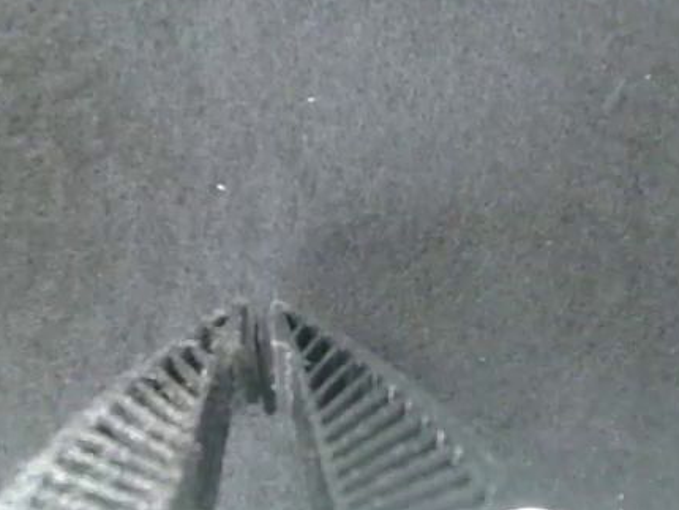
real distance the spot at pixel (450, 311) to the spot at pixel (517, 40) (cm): 5.4
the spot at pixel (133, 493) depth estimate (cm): 8.5
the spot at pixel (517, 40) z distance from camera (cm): 13.7
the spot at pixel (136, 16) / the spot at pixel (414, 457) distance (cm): 9.6
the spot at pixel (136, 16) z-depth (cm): 13.5
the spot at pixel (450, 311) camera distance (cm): 14.4
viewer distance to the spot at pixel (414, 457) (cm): 9.1
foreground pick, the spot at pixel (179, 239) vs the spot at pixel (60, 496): spot at pixel (60, 496)
